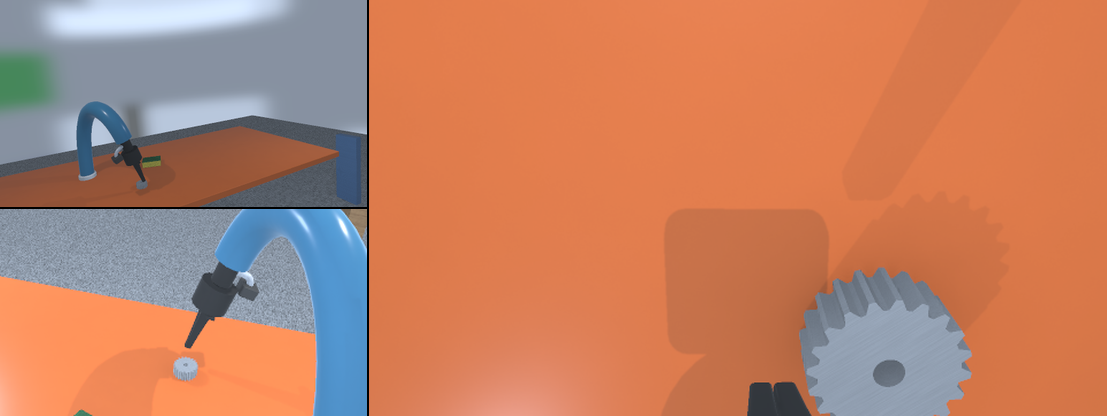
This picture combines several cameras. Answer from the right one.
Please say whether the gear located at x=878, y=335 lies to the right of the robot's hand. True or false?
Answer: true
